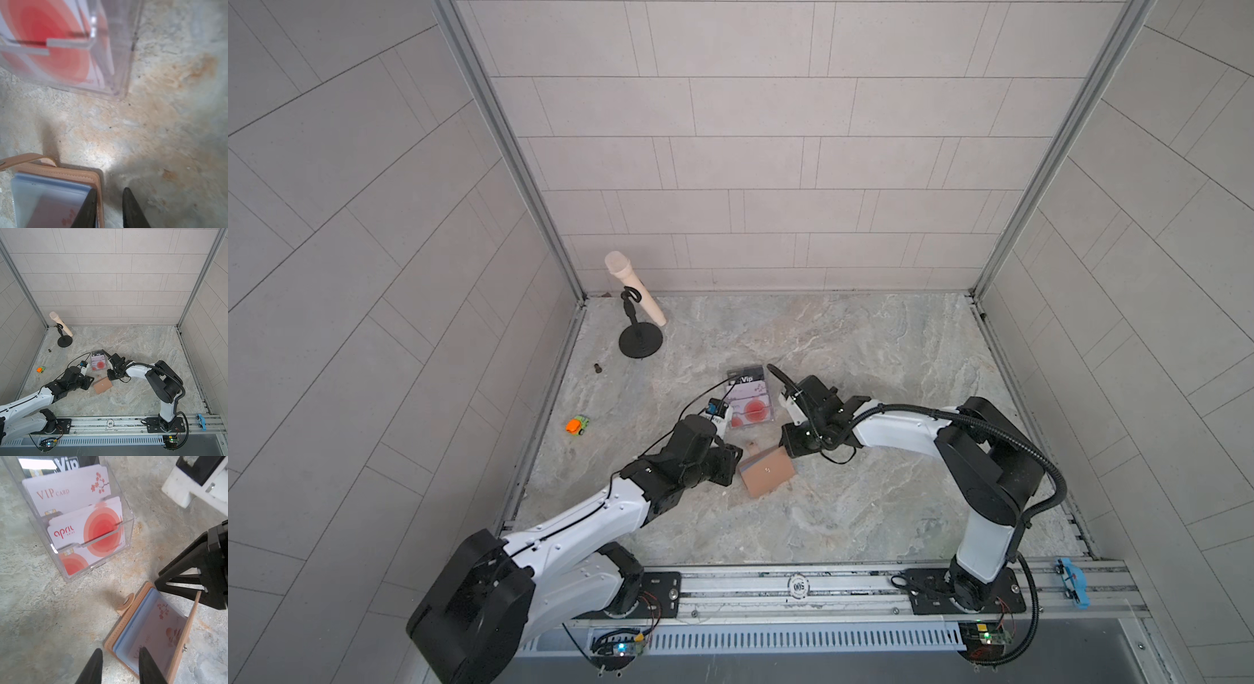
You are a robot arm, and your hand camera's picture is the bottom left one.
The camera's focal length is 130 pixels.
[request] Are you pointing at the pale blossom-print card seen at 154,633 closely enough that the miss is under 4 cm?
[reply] No
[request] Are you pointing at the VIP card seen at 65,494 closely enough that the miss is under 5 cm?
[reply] No
